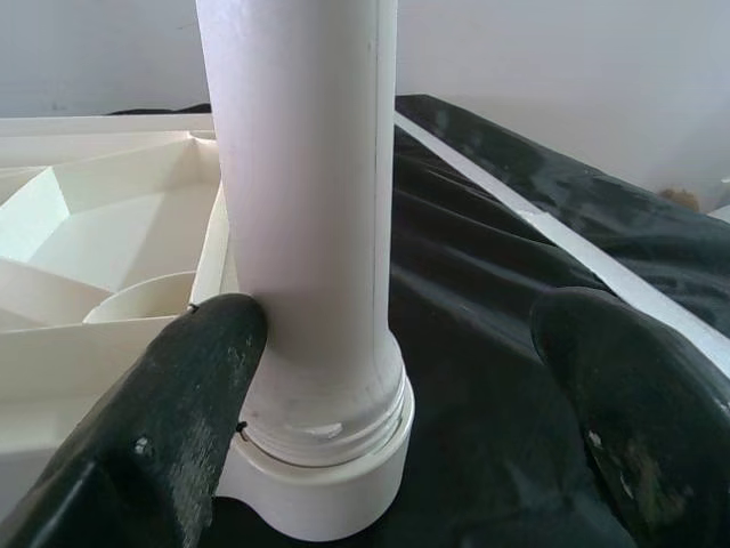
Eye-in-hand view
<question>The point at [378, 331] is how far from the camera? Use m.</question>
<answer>About 0.119m.</answer>
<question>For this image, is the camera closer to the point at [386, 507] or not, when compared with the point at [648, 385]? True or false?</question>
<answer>False</answer>
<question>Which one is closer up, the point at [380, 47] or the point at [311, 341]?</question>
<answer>The closer one is the point at [380, 47].</answer>
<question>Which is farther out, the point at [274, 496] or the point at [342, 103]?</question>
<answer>The more distant is the point at [274, 496].</answer>
